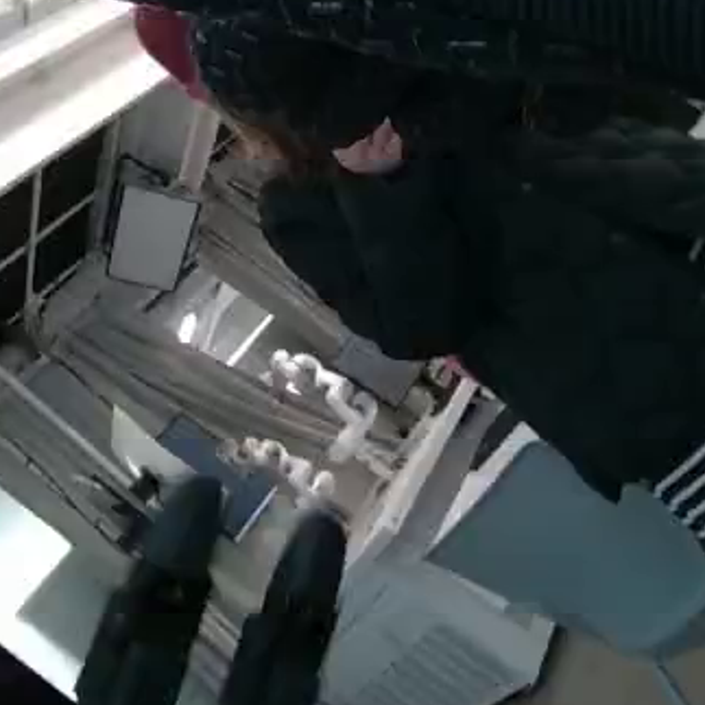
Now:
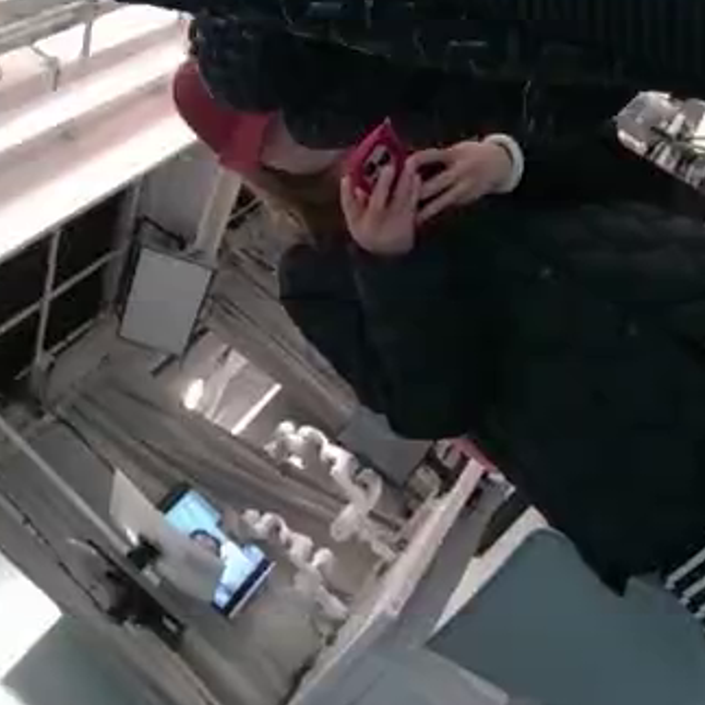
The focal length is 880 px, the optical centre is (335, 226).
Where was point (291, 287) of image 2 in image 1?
[274, 218]
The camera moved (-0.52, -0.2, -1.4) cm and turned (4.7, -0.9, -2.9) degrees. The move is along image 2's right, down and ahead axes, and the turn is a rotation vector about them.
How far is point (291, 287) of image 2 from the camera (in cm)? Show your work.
In image 1: (274, 218)
Lens distortion: small
Corrected for the turn = (274, 218) rotated by (-4.7, 0.9, 2.9) degrees = (286, 288)
Disparity in x = 286 - 291 = -5 px, too small to triangulate
Depth by eye: about 106.2 cm
